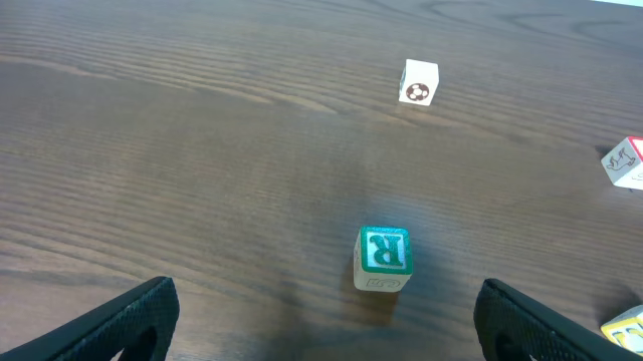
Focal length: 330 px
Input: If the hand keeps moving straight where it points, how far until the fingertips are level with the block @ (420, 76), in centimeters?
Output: 24.2cm
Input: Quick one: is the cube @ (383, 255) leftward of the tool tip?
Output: no
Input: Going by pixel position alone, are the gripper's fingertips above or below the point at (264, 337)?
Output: above
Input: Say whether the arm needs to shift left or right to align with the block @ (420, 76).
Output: right
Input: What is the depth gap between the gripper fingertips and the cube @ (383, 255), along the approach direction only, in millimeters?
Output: 82mm
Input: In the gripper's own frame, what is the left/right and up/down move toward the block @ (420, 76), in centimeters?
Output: 8.9cm right, 2.7cm up
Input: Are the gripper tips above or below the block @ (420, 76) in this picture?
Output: below
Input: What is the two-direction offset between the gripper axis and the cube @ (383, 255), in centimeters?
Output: 3.5cm right, 5.1cm down
